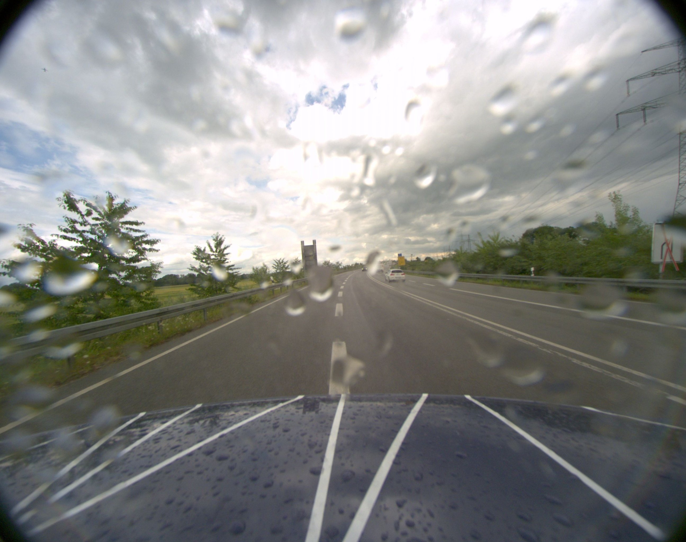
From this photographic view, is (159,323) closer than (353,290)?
Yes

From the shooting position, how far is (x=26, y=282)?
25.8 ft

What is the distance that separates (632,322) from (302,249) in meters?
42.0

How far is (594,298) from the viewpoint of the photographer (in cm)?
1123

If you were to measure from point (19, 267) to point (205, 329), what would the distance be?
8.53 m

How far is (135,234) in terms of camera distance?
423 inches

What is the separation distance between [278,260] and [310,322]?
112 feet

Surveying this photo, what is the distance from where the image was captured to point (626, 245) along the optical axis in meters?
13.9

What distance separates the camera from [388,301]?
1207cm

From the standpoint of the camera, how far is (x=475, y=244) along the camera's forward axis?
28649 mm

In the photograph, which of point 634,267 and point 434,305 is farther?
point 634,267

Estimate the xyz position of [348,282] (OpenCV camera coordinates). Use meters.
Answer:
(0.53, 1.05, 28.81)

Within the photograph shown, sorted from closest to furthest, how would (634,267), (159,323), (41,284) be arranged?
1. (159,323)
2. (41,284)
3. (634,267)

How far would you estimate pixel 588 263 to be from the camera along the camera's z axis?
50.6 ft

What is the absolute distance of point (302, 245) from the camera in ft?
148

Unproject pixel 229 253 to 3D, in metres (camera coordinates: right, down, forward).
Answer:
(-9.96, -1.72, 20.84)

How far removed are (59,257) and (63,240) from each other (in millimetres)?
794

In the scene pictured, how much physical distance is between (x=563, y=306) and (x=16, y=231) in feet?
66.7

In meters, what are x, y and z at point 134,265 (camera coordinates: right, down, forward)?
(-10.51, -0.41, 12.06)

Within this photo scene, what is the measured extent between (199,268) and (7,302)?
1233cm

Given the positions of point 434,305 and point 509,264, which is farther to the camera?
point 509,264

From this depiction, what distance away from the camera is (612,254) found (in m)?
13.3

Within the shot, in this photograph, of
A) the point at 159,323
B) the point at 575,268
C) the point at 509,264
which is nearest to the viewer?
the point at 159,323
